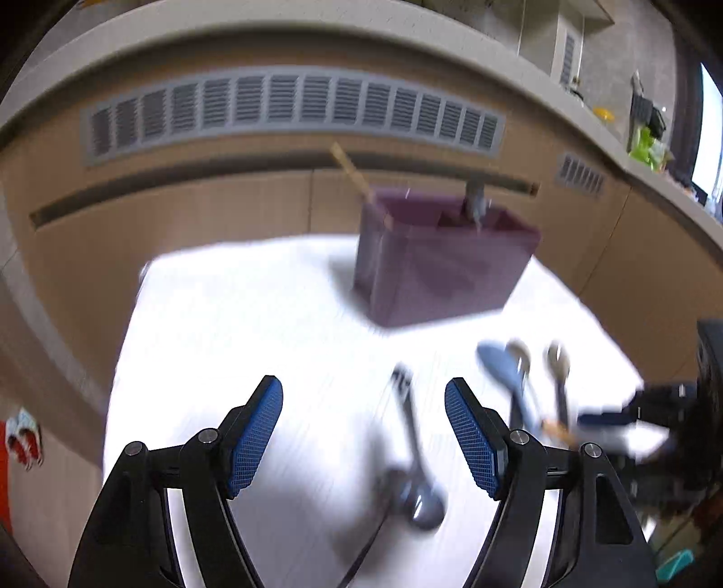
1. Looking at this photo, what's the depth of the metal spoon at x=416, y=493? Use cm. Return JSON.
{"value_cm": 14.9}
2. Depth check: is the spot at x=537, y=276 in front of the spot at x=260, y=347 from the camera's point of view? Return JSON.
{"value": false}
3. Check if the spot at x=246, y=480 is closer to camera than the spot at x=342, y=538. Return JSON.
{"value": true}
